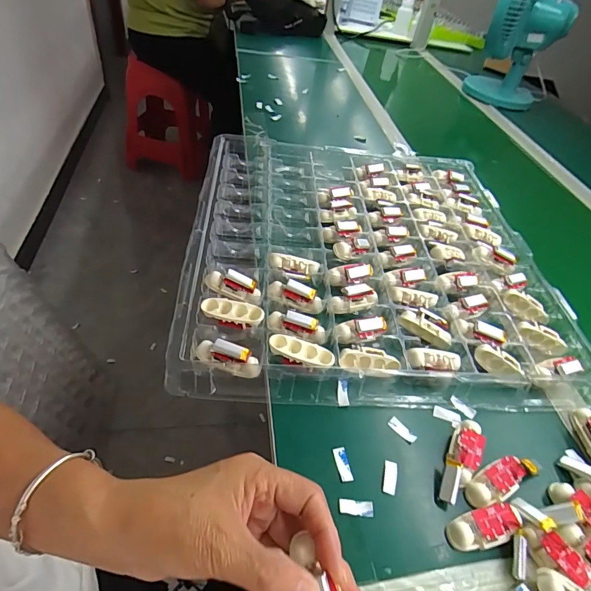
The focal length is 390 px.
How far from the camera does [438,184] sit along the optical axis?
0.647m

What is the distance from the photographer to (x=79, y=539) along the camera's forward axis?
212mm

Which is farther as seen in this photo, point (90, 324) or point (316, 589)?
point (90, 324)

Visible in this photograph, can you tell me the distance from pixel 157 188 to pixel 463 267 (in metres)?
1.709

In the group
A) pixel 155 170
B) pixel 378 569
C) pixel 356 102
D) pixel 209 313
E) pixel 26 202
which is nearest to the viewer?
pixel 378 569

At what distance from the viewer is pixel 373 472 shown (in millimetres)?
333

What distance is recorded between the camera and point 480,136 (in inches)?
45.67

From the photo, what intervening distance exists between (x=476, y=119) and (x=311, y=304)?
1.028 m

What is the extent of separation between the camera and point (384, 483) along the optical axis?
32.8 cm

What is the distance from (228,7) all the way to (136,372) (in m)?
1.172

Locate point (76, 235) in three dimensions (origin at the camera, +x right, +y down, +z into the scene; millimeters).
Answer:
(-883, -241, 1558)

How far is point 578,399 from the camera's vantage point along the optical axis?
401 mm

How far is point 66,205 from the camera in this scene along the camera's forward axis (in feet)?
5.702

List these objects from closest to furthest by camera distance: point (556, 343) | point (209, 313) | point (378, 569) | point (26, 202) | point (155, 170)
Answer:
point (378, 569), point (209, 313), point (556, 343), point (26, 202), point (155, 170)

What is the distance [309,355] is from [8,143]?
1.540 metres

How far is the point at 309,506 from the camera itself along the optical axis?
22.6 centimetres

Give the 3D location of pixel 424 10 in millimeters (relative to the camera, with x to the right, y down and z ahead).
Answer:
(425, -936, 1270)

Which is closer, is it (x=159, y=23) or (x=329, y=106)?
(x=329, y=106)

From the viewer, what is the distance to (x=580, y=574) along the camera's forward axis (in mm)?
286

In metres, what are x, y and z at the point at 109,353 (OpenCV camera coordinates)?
(-0.571, 0.178, 1.187)

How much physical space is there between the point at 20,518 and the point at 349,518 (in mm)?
224

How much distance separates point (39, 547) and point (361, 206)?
50.9cm

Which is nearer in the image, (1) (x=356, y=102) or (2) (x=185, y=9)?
(1) (x=356, y=102)
